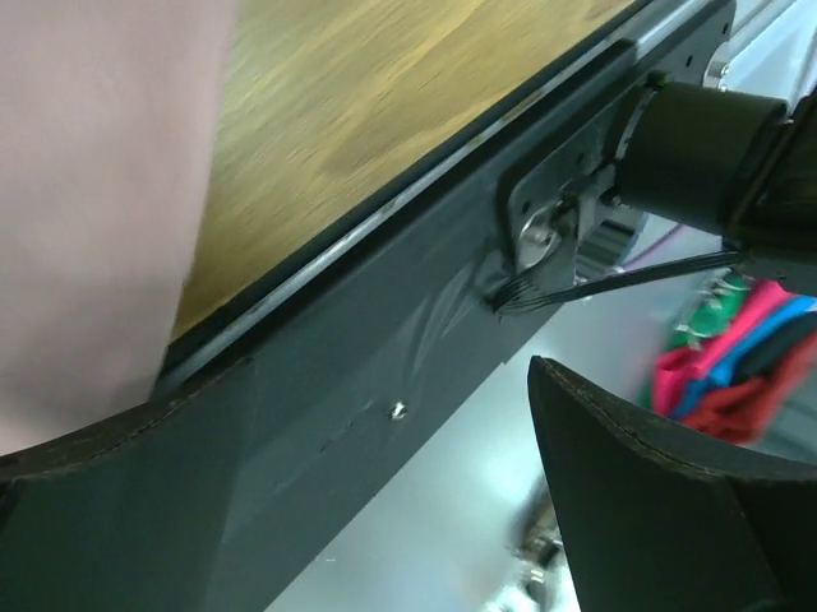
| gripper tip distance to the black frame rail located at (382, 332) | 49 millimetres |
